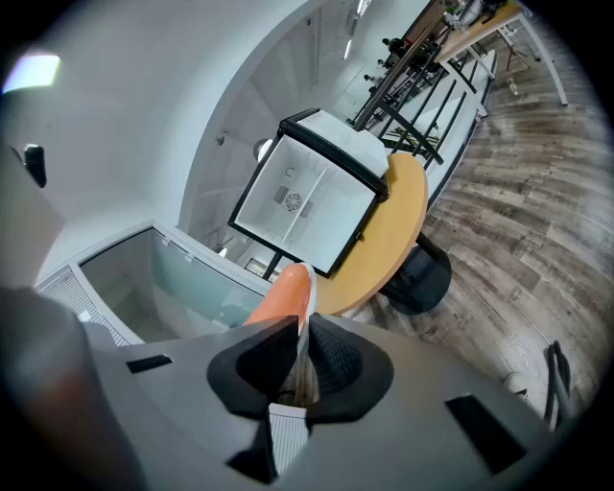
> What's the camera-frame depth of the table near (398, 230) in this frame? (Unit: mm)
About 389 mm.
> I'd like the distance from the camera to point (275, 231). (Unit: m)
Looks like 0.737 m.
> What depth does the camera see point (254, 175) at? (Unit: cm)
Point (254, 175) sits about 47.7 cm away.
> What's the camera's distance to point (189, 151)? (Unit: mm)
It's 1035 mm away.
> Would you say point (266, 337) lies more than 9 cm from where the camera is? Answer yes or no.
no
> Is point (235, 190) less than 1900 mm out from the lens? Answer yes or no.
no
